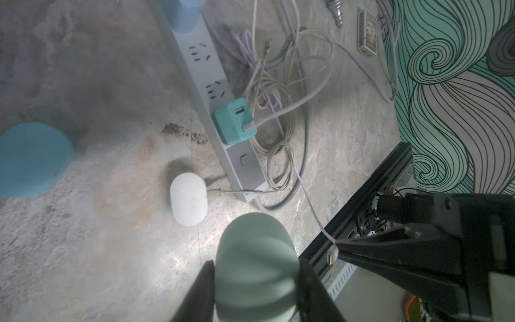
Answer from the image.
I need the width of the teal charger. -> 41 millimetres
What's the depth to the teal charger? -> 189 millimetres
